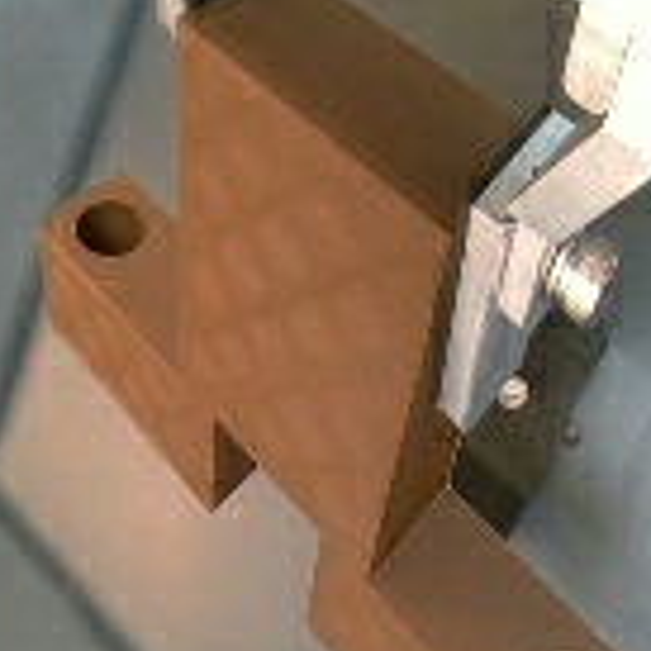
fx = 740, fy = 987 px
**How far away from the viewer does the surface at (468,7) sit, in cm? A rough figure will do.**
33 cm

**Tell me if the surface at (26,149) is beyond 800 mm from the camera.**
no

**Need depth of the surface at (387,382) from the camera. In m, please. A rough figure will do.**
0.13 m

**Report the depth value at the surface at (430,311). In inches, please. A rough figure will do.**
5 in

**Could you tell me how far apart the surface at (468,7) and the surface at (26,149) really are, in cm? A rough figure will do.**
23 cm

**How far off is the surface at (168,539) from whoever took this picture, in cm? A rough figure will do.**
38 cm

